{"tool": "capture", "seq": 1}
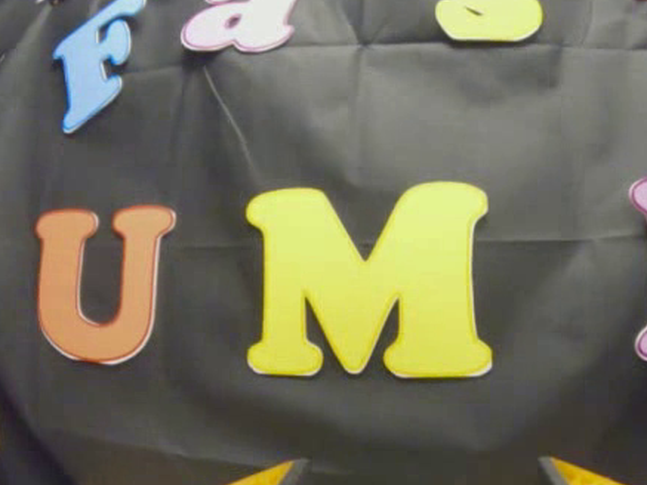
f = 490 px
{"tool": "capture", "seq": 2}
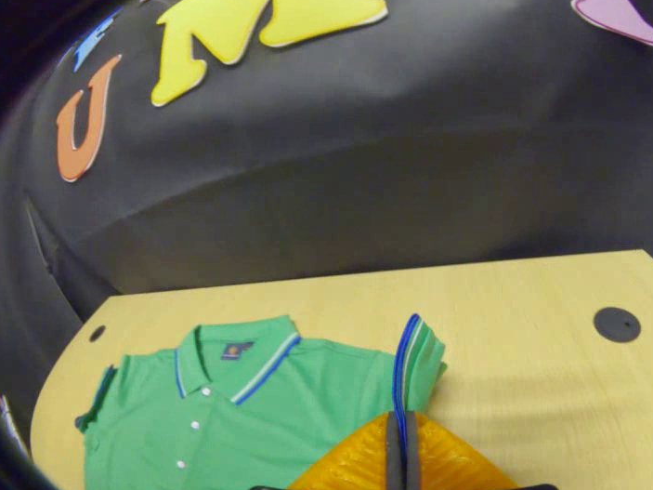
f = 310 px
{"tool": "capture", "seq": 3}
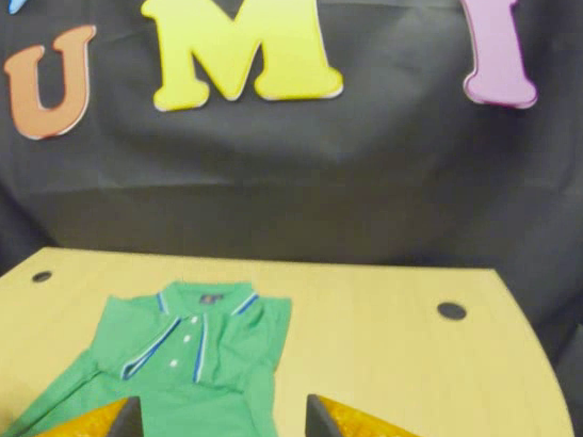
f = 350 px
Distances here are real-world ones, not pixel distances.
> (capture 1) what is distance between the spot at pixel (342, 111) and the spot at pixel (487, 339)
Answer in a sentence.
From the spot at pixel (342, 111) to the spot at pixel (487, 339) it is 0.456 m.
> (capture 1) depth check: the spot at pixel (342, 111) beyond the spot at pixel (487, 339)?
yes
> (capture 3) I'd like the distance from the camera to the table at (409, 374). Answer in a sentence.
The table at (409, 374) appears at a camera distance of 0.388 m.
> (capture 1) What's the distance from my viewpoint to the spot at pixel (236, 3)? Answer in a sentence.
The distance between the camera and the spot at pixel (236, 3) comes out to 0.833 m.
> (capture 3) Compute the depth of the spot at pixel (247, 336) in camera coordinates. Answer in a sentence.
The range from the camera to the spot at pixel (247, 336) is 0.470 m.
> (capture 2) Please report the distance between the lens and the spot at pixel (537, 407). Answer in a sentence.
The z-distance from the camera to the spot at pixel (537, 407) is 0.146 m.
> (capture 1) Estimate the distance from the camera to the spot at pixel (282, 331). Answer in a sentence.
The spot at pixel (282, 331) lies at roughly 0.670 m from the camera.
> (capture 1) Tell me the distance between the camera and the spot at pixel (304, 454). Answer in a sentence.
From the lens, the spot at pixel (304, 454) is about 0.632 m away.
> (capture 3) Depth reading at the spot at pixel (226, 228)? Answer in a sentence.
The z-distance from the camera to the spot at pixel (226, 228) is 0.679 m.
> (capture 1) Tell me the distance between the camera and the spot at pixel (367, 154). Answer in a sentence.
The range from the camera to the spot at pixel (367, 154) is 0.707 m.
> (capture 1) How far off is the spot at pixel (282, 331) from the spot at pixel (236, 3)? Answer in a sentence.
The direct distance between the spot at pixel (236, 3) and the spot at pixel (282, 331) works out to 0.715 m.
